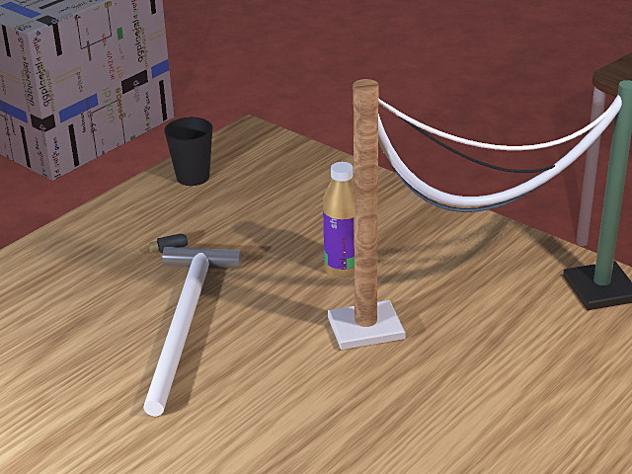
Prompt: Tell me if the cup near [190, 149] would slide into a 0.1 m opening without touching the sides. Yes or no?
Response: yes

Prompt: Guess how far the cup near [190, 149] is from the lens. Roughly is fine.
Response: 1.9 m

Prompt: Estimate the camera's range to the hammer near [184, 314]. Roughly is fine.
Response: 1.6 m

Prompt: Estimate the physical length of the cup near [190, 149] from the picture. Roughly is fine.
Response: 0.1 m

